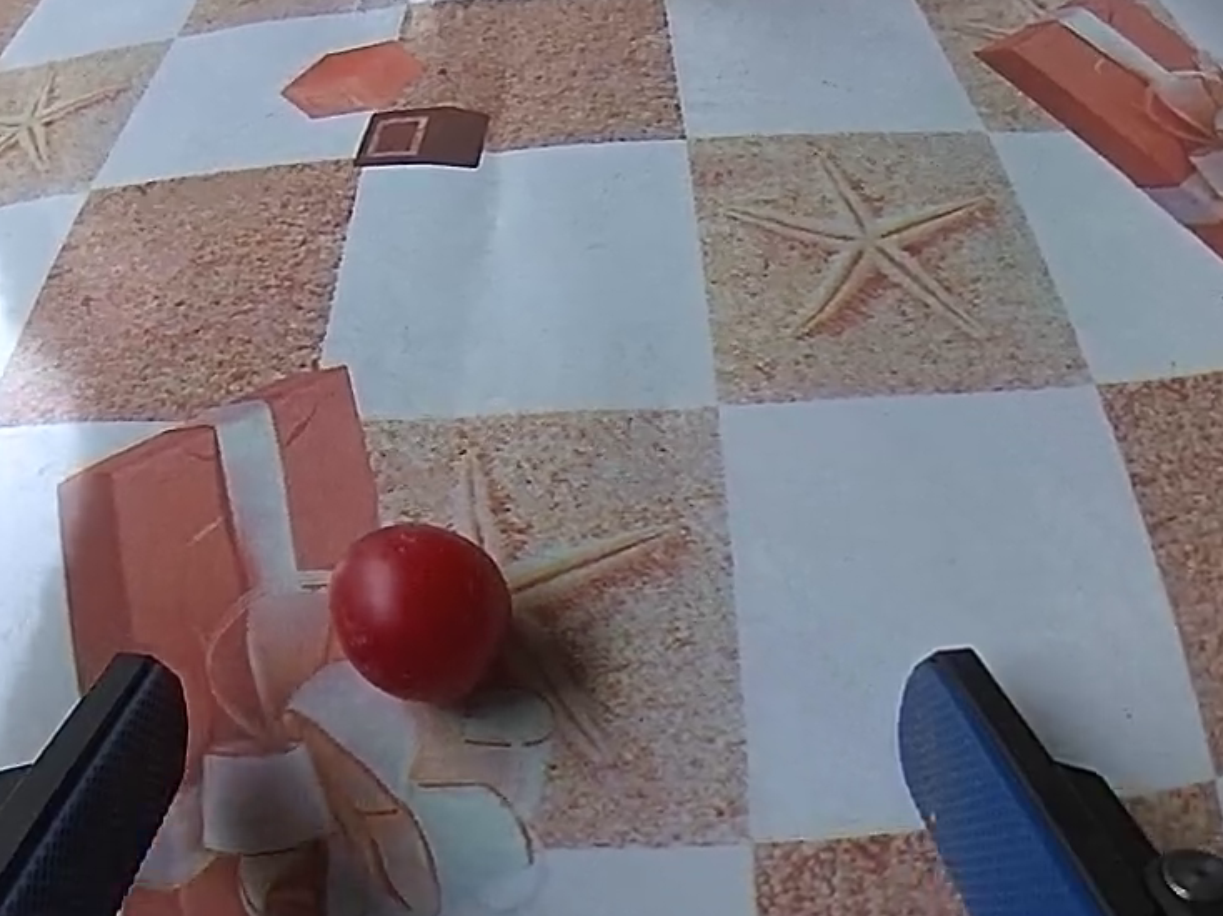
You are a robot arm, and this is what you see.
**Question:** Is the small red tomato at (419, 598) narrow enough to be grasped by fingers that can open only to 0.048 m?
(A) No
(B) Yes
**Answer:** B

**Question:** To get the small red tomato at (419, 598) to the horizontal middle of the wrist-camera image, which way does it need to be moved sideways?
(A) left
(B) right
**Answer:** B

